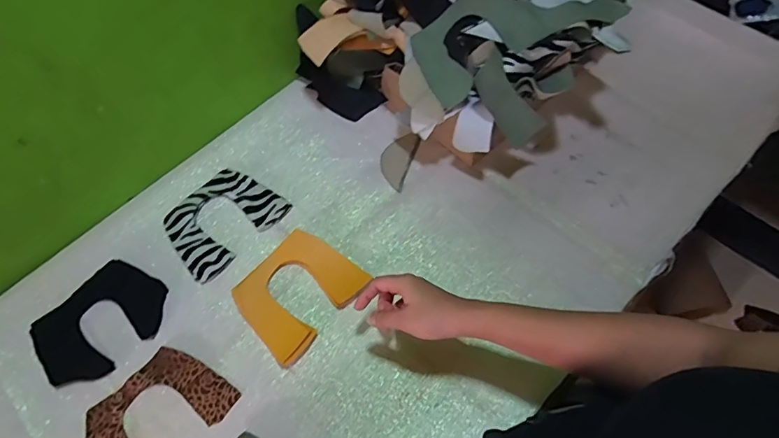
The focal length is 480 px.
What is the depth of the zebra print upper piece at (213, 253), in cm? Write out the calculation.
Opposite edges: (190, 275), (282, 195)
Real size: about 16.8 cm
Size in pixels = sqrt((282 - 190)^2 + (275 - 195)^2) = 122 px
Distance from the camera = focal length * real size / size in pixels = 480 * 16.8 / 122 = 66.1 cm
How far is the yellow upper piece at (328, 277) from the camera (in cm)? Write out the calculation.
Opposite edges: (336, 249), (257, 335)
Real size: about 14.8 cm
Size in pixels = sqrt((336 - 257)^2 + (335 - 249)^2) = 117 px
Distance from the camera = focal length * real size / size in pixels = 480 * 14.8 / 117 = 60.7 cm
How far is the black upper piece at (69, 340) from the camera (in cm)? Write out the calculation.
Opposite edges: (45, 374), (161, 281)
Real size: about 18.9 cm
Size in pixels = sqrt((161 - 45)^2 + (374 - 281)^2) = 149 px
Distance from the camera = focal length * real size / size in pixels = 480 * 18.9 / 149 = 60.9 cm
